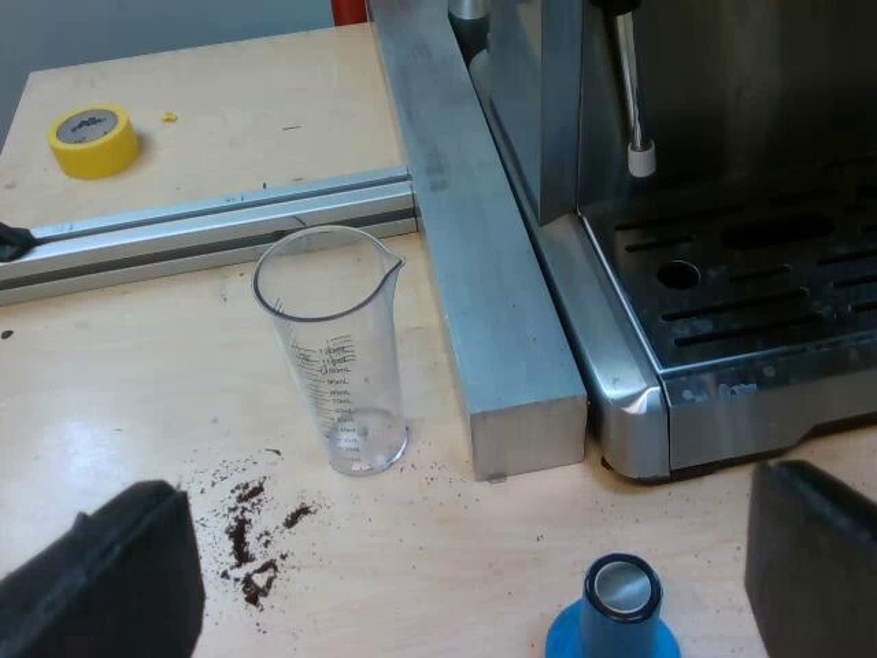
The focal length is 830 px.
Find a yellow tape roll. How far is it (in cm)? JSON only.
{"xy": [93, 141], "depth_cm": 56.7}
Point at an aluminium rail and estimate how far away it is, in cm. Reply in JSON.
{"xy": [480, 261], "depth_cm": 41.3}
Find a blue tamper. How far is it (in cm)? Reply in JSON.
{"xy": [610, 610], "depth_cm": 26.5}
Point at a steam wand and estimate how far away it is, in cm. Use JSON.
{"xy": [631, 98], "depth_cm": 37.2}
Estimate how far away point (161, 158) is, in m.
0.59
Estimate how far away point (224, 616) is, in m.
0.35
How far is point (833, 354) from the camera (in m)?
0.35
